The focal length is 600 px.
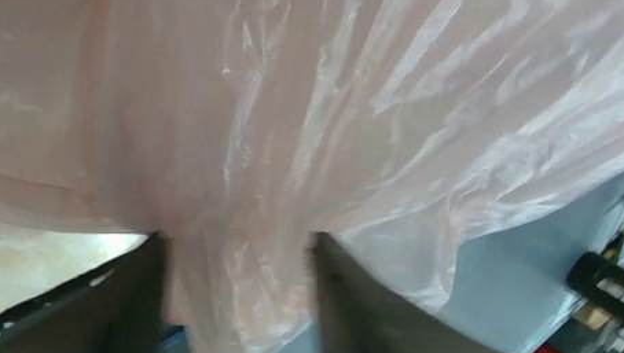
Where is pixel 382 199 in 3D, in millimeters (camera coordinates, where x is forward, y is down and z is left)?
(176, 7, -20)

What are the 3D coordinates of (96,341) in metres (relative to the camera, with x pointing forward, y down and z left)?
(0.079, 0.023, 0.030)

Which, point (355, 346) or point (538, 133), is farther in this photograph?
point (538, 133)

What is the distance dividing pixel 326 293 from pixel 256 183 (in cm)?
4.4

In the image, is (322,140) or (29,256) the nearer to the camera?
(322,140)

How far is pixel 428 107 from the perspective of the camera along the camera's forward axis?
178 millimetres

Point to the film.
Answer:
(417, 46)

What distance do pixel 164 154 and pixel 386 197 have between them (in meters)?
0.066

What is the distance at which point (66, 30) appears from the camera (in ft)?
0.570

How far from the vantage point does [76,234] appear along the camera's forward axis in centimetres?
22.2

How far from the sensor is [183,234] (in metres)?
0.147

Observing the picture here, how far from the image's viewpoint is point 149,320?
0.347ft

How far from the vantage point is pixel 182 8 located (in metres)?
0.154

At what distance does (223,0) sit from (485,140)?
9.2cm

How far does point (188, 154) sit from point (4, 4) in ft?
0.245

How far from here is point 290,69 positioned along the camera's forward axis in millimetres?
156

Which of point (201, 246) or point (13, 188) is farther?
point (13, 188)

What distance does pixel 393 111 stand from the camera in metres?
0.173
